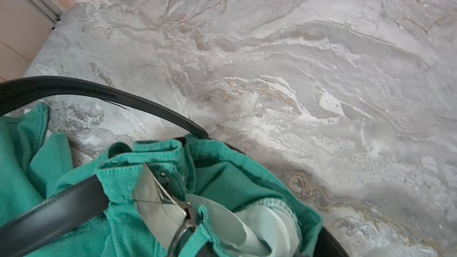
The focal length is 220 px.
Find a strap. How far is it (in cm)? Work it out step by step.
Location: (64, 211)
Edges: (8, 223), (24, 255)
Size in the image = √((24 - 8)² + (255 - 223)²) = 36 px
Physical size ≈ 2.9 cm
Depth = focal length · physical size / size in the image = 220 · 2.9 / 36 = 17.7 cm
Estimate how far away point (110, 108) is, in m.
0.40
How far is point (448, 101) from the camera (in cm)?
23.3
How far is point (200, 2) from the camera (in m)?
0.43
